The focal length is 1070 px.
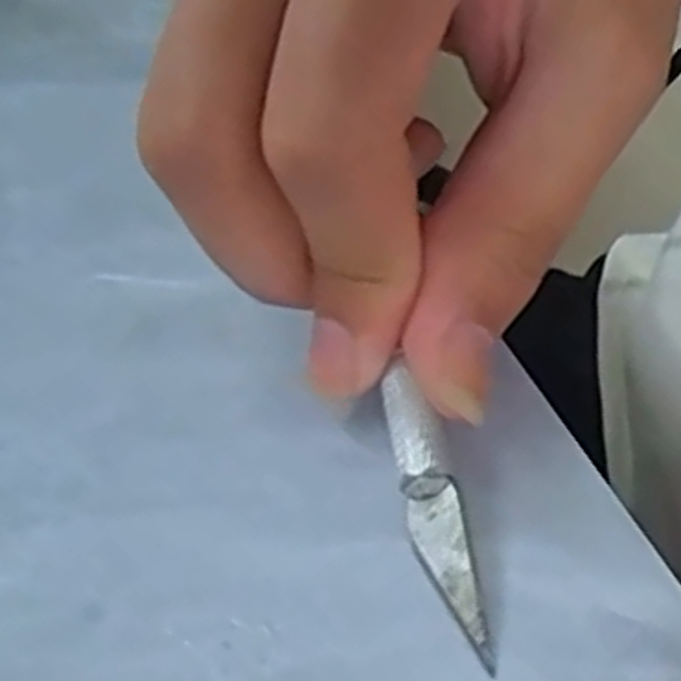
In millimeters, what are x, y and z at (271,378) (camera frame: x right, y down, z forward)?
(-10, 6, 164)

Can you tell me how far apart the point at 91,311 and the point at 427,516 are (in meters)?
0.069

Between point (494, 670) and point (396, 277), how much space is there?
0.050m

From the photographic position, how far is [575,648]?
13.2cm

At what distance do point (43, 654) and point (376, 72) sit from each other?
0.263ft

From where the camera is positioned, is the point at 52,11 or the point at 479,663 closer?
the point at 479,663

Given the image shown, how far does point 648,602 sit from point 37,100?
15.7 cm

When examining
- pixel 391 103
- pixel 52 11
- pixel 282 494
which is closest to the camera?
pixel 391 103

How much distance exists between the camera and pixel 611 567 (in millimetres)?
140

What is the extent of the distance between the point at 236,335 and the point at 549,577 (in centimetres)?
6.2

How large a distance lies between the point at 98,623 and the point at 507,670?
0.050 metres

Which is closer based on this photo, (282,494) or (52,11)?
(282,494)

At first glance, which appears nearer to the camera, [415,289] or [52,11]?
[415,289]

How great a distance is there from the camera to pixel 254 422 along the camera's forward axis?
15.9 cm

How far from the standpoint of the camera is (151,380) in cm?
16.6

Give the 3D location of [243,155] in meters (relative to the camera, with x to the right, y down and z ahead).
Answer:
(-0.012, -0.023, 0.132)

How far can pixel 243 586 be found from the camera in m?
0.139

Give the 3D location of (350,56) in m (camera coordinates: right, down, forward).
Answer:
(0.001, -0.034, 0.125)

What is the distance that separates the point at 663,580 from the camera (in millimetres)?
138

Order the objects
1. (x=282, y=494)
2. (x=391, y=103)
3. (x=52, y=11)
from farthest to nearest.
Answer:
(x=52, y=11) > (x=282, y=494) > (x=391, y=103)

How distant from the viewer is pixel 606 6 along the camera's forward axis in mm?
142

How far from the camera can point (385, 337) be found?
14.7 cm

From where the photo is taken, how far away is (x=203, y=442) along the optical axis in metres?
0.157
